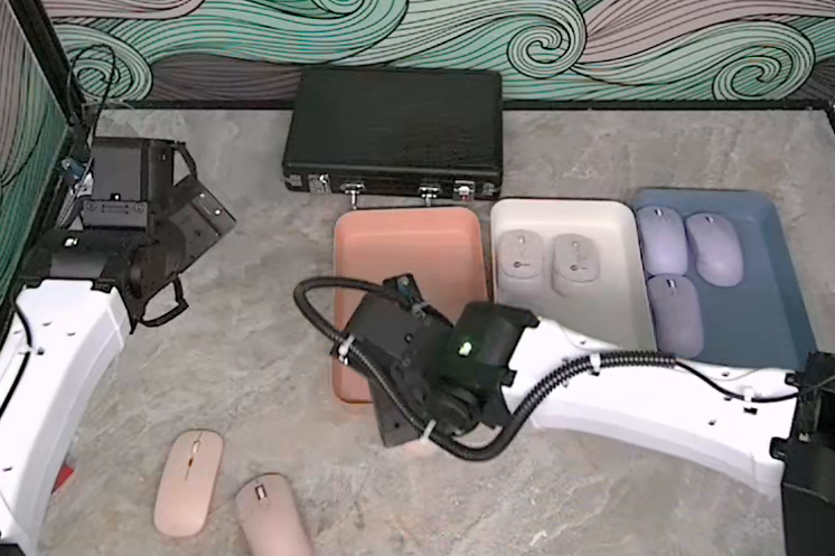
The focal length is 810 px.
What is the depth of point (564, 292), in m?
1.006
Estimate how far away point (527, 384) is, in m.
0.537
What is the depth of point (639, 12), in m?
1.168
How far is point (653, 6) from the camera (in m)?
1.163
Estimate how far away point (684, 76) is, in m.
1.249
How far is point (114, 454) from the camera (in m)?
0.894
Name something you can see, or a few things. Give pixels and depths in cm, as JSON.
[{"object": "flat pink mouse", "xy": [186, 495], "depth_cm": 85.1}, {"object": "pink mouse", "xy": [275, 533], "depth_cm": 81.9}, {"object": "black case", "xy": [446, 128], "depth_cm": 115.1}]
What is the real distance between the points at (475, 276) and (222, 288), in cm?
32.2
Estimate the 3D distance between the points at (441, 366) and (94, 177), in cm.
29.9
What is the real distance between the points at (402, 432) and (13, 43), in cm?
78.7
